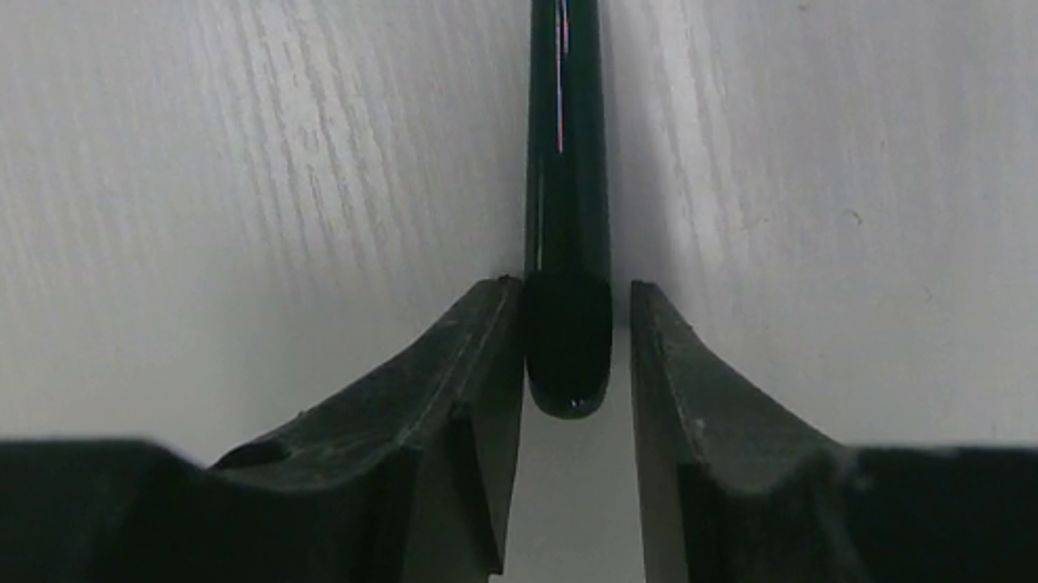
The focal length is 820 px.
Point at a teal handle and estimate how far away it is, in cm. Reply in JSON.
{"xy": [567, 277], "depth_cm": 13.8}
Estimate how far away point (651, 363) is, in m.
0.102
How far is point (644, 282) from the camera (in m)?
0.137
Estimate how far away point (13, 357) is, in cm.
14.6
